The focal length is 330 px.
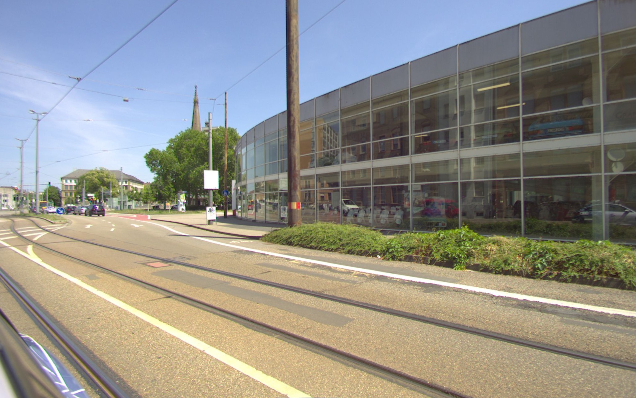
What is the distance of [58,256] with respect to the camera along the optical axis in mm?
9892

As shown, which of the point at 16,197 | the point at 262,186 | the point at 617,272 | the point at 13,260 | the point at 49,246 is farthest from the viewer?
the point at 16,197

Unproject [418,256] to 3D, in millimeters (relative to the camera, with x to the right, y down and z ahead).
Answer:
(2638, 1432, 8246)

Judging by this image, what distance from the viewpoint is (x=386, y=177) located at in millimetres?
16084

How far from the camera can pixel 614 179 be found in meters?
10.1

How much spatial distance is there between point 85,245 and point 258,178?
1395cm

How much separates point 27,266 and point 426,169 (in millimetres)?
13922

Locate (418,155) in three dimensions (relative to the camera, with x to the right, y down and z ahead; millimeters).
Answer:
(4340, -1719, 13635)

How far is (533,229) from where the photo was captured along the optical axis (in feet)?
34.9

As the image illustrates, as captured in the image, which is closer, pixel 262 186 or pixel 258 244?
pixel 258 244

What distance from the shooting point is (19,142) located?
62364 mm

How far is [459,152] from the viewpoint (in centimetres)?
1229

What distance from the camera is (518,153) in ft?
35.9

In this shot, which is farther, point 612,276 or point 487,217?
point 487,217

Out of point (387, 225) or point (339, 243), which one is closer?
point (339, 243)

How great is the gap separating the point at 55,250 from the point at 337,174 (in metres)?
12.5

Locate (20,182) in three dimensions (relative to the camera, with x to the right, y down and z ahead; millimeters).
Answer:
(-54868, -2815, 62010)

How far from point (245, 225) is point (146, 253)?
44.3 ft

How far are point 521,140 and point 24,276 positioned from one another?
1407 centimetres

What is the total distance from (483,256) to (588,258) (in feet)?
5.96

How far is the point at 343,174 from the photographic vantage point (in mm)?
17610

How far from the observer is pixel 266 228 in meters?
20.1

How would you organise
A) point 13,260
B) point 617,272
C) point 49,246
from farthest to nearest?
point 49,246, point 13,260, point 617,272
